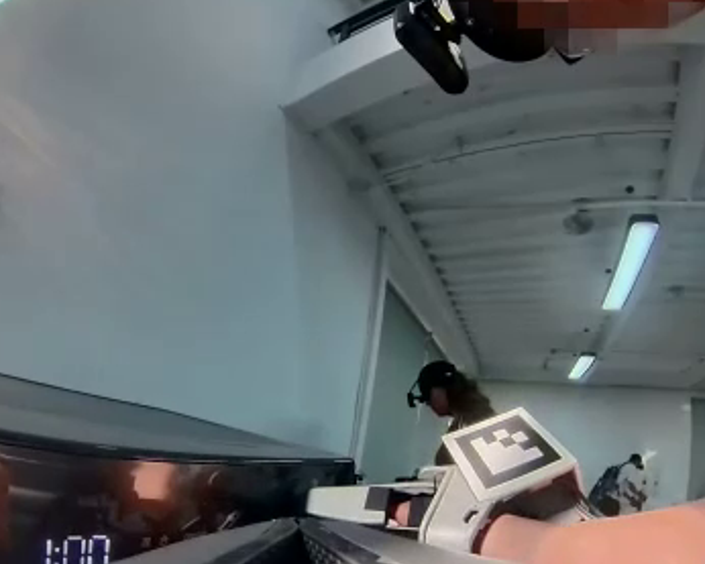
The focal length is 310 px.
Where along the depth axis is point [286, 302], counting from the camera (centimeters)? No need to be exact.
141
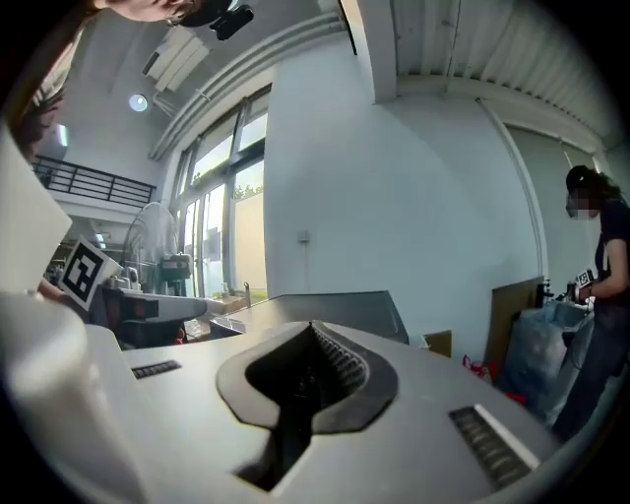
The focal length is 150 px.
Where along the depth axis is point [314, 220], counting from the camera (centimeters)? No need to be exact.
114
